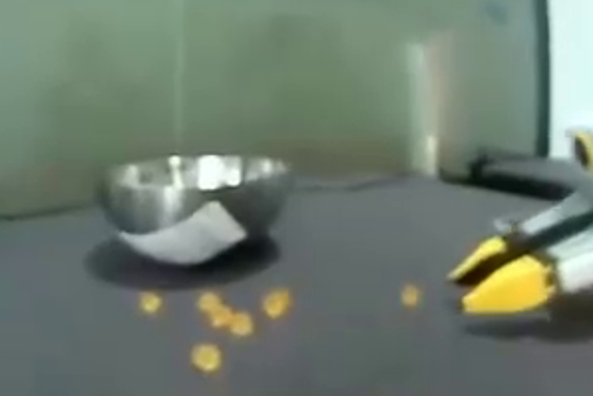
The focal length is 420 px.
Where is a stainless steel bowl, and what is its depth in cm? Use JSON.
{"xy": [150, 196], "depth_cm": 32.2}
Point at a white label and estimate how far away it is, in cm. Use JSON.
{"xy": [211, 231], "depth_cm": 33.9}
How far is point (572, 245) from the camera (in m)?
0.238
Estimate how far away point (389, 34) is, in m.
0.916
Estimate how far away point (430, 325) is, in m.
0.283
